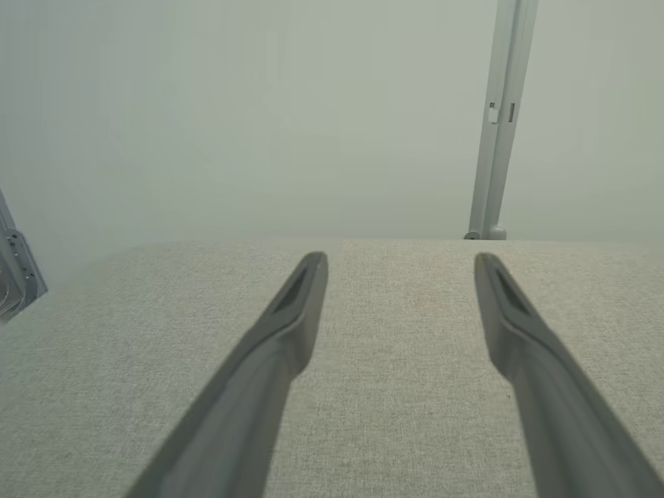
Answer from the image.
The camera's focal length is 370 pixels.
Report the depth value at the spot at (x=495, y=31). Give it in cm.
Approx. 60.5 cm
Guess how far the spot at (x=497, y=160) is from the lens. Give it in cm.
Approx. 71.2 cm
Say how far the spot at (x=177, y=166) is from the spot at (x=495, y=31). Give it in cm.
Approx. 65.2 cm
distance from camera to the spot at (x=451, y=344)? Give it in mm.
Approx. 286 mm
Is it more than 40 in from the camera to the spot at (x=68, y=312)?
Nope
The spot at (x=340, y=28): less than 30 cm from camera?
Nope
